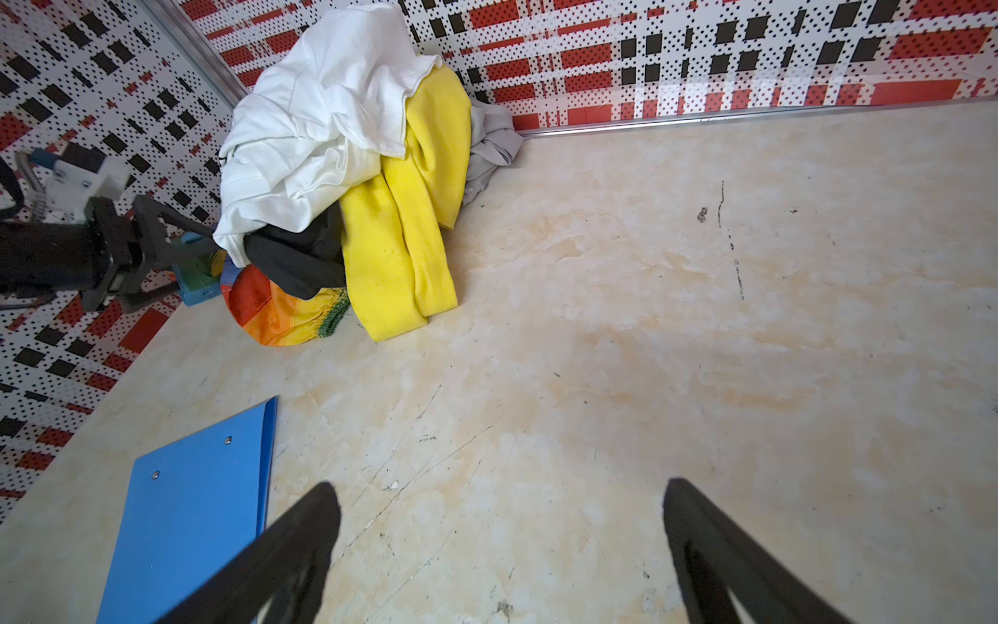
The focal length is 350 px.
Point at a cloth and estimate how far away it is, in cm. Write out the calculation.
Pixel: (320, 118)
Opposite edges: (222, 211), (410, 44)
Apparent size = √((410 − 222)² + (211 − 44)²) = 251 px
Physical size ≈ 28.2 cm
Depth = focal length × physical size ÷ apparent size = 350 × 28.2 ÷ 251 = 39.3 cm
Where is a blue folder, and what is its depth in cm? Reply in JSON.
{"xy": [195, 505], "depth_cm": 34.0}
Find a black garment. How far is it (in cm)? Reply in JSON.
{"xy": [299, 258], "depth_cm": 36.0}
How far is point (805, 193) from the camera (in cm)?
34.4
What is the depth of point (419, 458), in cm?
31.3
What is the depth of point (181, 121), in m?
0.600
